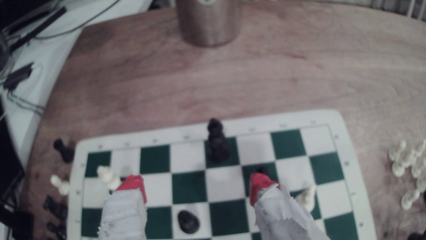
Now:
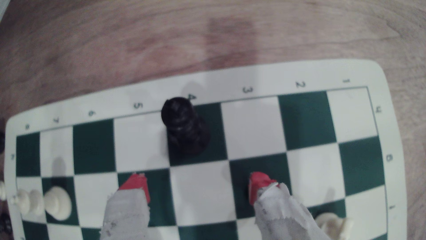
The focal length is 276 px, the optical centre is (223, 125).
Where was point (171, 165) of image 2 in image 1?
[206, 168]
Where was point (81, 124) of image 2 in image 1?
[147, 146]
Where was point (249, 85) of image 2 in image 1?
[252, 127]
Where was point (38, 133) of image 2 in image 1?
[111, 150]
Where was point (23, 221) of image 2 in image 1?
[83, 208]
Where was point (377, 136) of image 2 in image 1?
[335, 151]
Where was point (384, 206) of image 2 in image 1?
[346, 192]
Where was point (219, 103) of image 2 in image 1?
[235, 136]
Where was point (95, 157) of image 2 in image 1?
[157, 164]
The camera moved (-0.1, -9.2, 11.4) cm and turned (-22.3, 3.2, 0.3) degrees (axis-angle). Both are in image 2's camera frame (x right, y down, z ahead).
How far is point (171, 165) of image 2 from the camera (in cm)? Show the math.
In image 1: (206, 168)
Lens distortion: small
With the camera's turn undone = (206, 168) rotated by (22.3, -3.2, -0.3) degrees = (190, 59)
Disparity in y = 59 - 165 = -106 px
Pixels from centre = 59 - 125 = -66 px
Depth = (focal length * move down - pixels from centre * move ahead) / disparity = (276 * (-9.2) - (-66) * 11.4) / (-106) = (-2539.2 - (-752.4)) / (-106) = -1786.8 / (-106) = 16.9 cm
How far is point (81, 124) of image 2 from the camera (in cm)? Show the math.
In image 1: (147, 146)
Lens distortion: too large to triangulate
Estimated depth ≈ 17.7 cm
